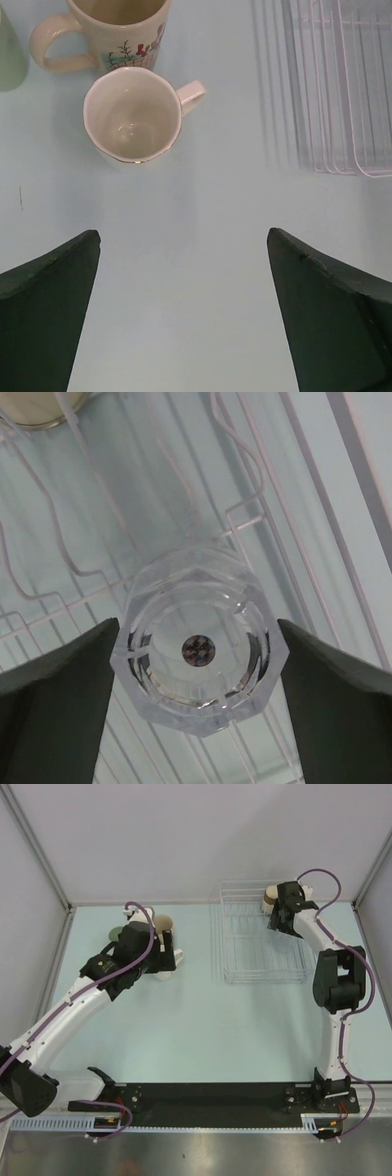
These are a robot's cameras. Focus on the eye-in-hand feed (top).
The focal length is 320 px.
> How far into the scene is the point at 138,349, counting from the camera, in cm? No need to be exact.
37 centimetres.
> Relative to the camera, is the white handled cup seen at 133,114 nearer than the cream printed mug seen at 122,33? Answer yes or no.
No.
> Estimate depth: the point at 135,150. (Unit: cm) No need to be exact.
38 centimetres.
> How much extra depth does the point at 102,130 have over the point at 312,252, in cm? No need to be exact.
20 centimetres.
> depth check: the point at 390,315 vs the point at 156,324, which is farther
The point at 156,324.
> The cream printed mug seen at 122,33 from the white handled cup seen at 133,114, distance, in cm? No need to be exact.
11 centimetres.
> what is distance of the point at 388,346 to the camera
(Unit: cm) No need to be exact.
6 centimetres.
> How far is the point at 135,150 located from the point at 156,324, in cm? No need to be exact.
21 centimetres.
